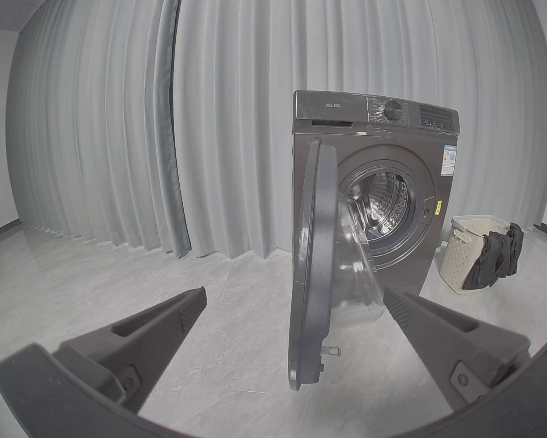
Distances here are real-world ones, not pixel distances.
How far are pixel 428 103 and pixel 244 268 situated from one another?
1.442 m

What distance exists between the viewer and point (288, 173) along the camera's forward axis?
1.005 m

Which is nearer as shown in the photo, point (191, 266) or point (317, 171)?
point (317, 171)

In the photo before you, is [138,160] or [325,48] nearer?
[325,48]

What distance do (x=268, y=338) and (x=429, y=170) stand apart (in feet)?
2.794

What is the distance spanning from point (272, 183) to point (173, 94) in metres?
0.736

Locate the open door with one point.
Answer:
[313,266]

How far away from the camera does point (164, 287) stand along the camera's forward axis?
94.7 cm

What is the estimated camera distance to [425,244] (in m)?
0.614

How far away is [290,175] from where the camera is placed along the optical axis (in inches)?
39.52

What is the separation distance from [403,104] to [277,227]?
922 mm

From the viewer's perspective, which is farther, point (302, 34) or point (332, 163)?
point (302, 34)

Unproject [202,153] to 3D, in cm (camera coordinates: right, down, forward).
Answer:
(-41.3, -36.5, 101.5)

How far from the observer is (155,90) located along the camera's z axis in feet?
2.573

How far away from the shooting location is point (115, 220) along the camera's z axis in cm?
121.4

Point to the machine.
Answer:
[378, 192]

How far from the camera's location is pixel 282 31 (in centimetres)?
70.5

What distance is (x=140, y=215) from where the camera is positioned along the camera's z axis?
3.768 feet

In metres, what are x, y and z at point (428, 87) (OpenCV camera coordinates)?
(0.869, -0.724, 0.701)
